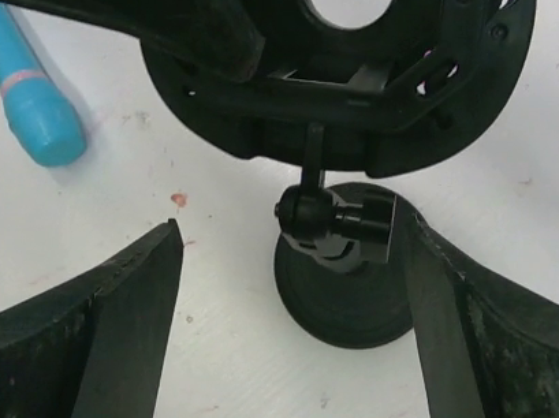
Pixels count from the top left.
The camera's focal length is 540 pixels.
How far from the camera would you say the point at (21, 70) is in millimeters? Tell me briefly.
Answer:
411 millimeters.
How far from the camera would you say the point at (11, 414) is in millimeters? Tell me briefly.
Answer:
71 millimeters.
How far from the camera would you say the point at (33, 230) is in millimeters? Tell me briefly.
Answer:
422 millimeters.
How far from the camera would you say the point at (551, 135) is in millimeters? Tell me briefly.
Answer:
355 millimeters.
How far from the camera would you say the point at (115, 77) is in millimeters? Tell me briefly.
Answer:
433 millimeters.
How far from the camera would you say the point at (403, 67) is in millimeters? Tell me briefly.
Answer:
164 millimeters.
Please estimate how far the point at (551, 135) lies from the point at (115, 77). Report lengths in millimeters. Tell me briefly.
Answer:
Looks like 334 millimeters.
